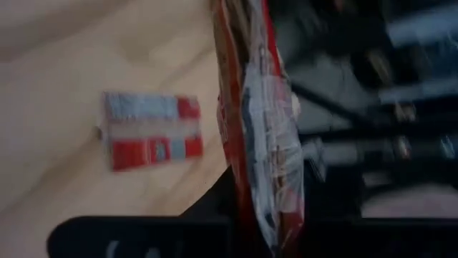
| width across the red popcorn bag at <153, 135> | 10.3 cm |
